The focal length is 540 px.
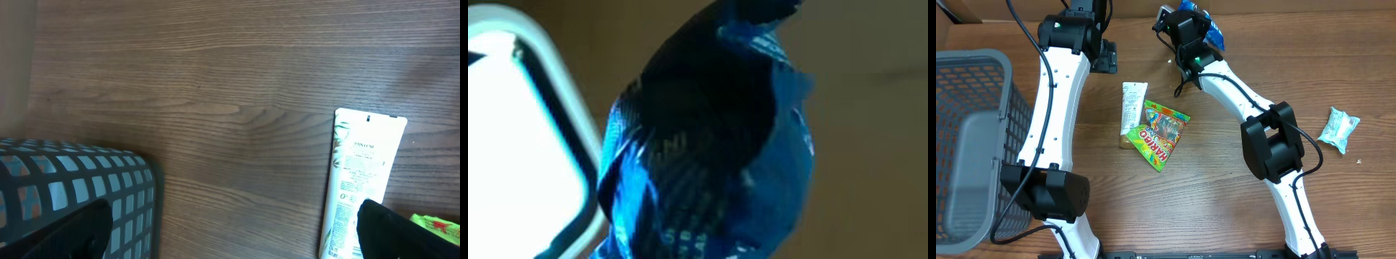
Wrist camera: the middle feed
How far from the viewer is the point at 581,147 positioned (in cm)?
17.3

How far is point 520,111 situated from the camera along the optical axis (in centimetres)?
15.6

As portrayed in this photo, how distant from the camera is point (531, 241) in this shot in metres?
0.167

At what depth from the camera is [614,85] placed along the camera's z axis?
24.6cm

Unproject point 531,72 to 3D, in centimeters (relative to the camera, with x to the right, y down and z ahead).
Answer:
(-4.9, -1.7, 15.7)

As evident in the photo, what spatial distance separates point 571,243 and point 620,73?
0.090 m

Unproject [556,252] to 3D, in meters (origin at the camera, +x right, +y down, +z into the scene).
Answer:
(-0.045, 0.039, 0.173)

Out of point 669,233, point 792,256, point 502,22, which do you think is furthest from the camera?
point 792,256

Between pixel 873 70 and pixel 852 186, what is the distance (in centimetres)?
6.4

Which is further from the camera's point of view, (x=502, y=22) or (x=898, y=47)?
(x=898, y=47)

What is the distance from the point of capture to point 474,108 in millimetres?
146

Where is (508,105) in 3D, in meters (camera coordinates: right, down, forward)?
(-0.054, -0.007, 0.153)

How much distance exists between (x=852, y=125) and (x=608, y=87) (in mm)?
110

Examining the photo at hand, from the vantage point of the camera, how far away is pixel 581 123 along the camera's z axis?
17.2 centimetres

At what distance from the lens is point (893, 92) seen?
0.682ft

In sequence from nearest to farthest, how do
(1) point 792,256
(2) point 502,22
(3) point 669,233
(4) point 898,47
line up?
1. (3) point 669,233
2. (2) point 502,22
3. (4) point 898,47
4. (1) point 792,256

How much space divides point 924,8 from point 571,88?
0.398 ft

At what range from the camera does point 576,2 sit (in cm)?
22.2

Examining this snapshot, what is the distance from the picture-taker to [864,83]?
210mm

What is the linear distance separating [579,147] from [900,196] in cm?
14.7

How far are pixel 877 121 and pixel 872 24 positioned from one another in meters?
0.045

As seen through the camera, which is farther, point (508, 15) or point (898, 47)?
point (898, 47)
